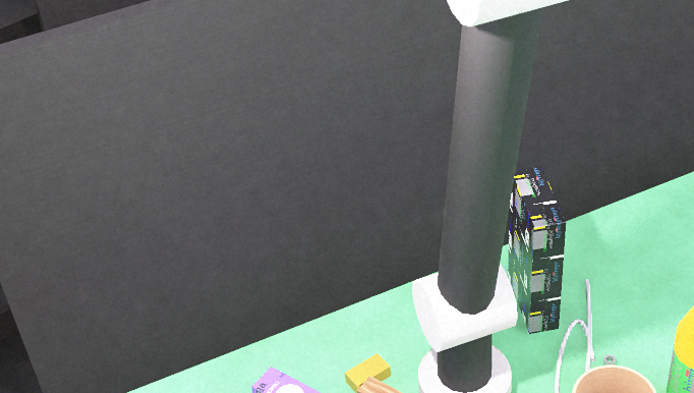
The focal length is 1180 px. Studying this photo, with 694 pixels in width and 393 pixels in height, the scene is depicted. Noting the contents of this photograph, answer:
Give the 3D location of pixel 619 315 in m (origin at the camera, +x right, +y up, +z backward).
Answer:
(0.326, -0.142, -1.410)

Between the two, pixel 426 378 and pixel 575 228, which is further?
pixel 575 228

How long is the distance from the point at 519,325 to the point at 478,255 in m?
0.314

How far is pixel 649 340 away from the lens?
1.378m

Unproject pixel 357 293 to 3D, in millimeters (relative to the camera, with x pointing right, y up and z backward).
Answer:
(16, -146, -1781)

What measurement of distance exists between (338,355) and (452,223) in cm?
35.2

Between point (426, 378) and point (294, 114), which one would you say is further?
point (294, 114)

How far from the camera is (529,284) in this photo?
53.18 inches

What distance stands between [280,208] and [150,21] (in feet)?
1.191

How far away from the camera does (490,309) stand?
121.2 cm

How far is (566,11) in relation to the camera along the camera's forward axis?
1611 mm

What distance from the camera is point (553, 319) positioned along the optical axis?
1.387m

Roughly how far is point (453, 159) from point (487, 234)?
0.097 m

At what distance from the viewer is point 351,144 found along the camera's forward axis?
1591mm

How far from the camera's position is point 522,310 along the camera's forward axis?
1.414 metres

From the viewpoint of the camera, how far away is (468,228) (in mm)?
1092
